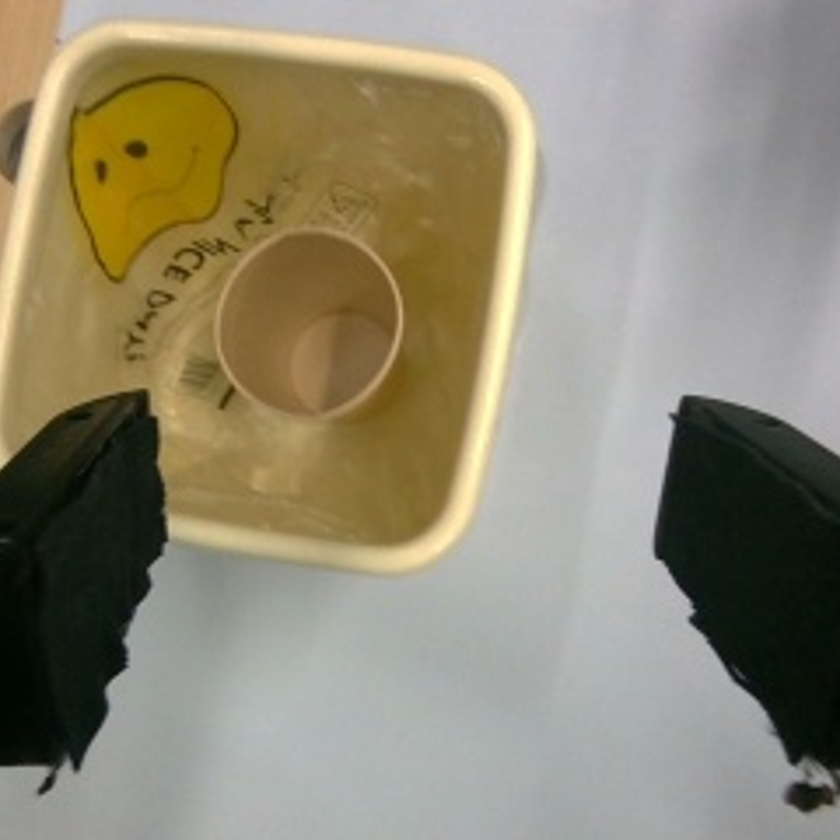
Operator: Looking at the picture, what's the actual width of the yellow face sticker near (141,166)? Use cm.
Robot: Roughly 6.6 centimetres.
Operator: Tell me the distance from the viewpoint to the yellow face sticker near (141,166). Use cm.
Robot: It's roughly 27.7 centimetres from the lens.
